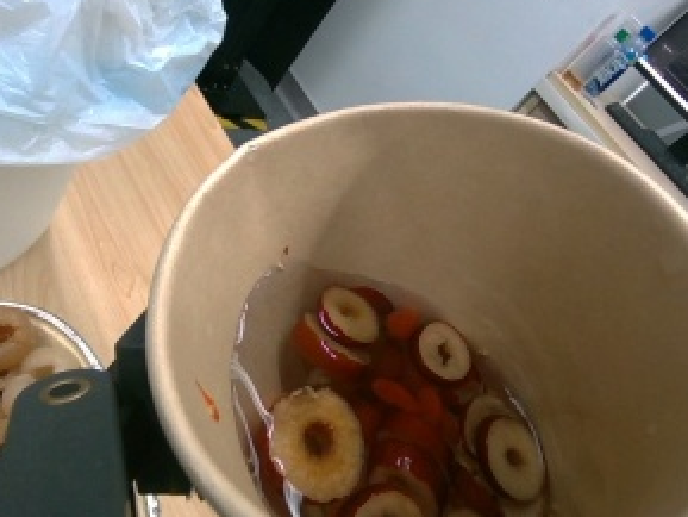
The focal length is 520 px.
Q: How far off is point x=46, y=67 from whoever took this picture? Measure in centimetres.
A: Roughly 18.7 centimetres from the viewpoint.
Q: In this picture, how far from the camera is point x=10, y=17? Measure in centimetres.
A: It's roughly 17.2 centimetres from the lens.
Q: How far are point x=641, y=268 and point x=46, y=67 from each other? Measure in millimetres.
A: Roughly 200 millimetres.
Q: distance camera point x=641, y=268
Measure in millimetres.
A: 82 millimetres.
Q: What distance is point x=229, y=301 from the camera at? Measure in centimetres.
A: It's roughly 9.3 centimetres from the lens.
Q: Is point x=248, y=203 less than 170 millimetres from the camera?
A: yes
